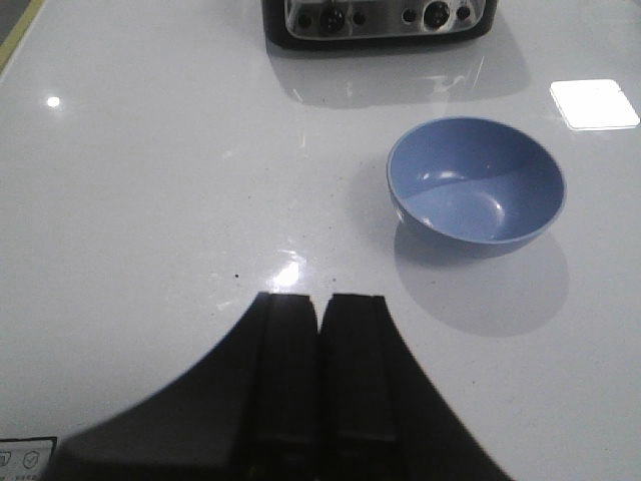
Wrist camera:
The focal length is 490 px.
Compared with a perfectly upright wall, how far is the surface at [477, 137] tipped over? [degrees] 25°
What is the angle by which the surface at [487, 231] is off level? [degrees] 5°
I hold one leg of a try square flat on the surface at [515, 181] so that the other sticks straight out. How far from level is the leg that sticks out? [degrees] 32°
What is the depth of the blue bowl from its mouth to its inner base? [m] 0.054 metres
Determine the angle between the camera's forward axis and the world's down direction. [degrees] 36°
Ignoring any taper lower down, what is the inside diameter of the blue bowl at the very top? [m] 0.129 metres
